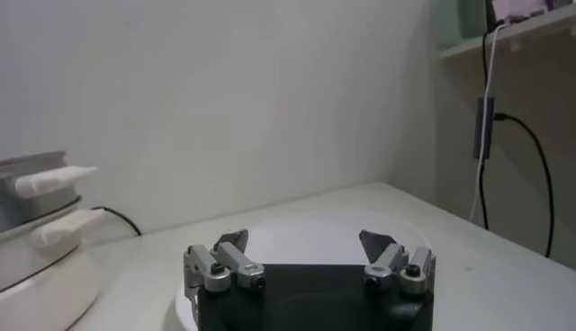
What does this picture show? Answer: A black and metal gripper is in front of a round white plate on a white surface, with a white pot-like appliance on the left and cables hanging from a shelf on the right.
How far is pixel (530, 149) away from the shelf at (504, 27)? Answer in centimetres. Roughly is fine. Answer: 45 cm
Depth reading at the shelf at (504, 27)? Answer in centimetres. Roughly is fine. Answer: 54 cm
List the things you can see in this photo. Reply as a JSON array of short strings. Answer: ["robot gripper", "white round plate", "white tabletop", "white pot-like appliance with handles", "black cable", "white cable", "wall shelf", "wall"]
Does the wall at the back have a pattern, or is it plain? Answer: Plain, with no pattern
